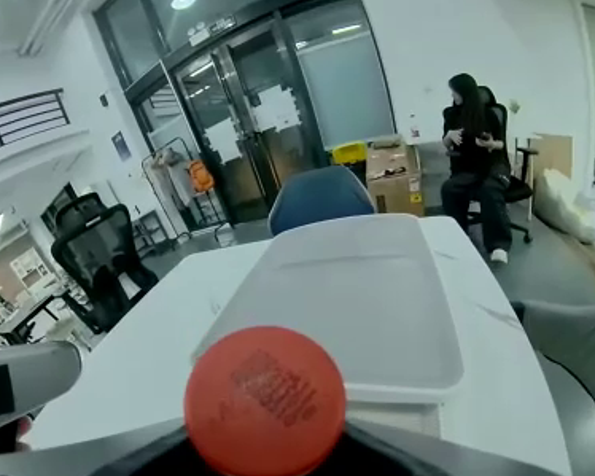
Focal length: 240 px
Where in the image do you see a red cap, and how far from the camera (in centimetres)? (264, 398), 9.1 centimetres
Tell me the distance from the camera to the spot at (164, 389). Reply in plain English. The camera is 24.1 centimetres from the spot at (164, 389).
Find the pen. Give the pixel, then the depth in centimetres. The camera can't see the pen from here.
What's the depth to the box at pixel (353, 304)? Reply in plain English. 17.8 centimetres or so.
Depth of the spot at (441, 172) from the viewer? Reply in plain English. 225.3 centimetres.
